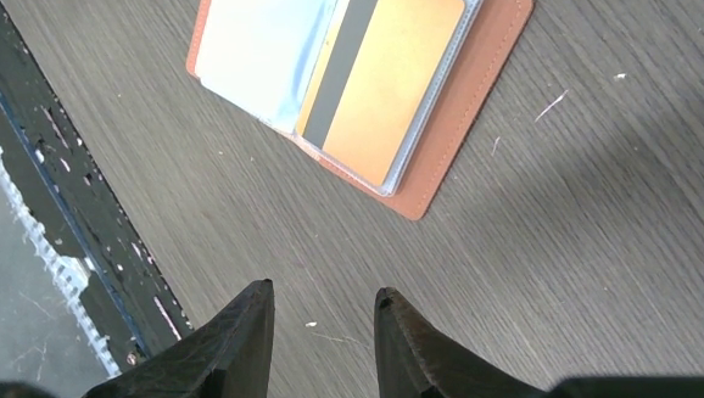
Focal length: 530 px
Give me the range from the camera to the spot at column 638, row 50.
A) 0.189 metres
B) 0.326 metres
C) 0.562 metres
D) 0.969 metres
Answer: A)
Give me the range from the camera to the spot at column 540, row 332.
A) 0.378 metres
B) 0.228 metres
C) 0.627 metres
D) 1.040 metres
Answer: B)
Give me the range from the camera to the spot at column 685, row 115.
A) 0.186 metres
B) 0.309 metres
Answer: A)
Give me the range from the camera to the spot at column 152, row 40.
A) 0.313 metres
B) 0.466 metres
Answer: A)
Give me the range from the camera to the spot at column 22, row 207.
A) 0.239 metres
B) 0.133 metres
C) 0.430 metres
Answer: C)
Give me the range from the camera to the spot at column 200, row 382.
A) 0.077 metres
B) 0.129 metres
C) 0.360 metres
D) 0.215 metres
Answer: A)
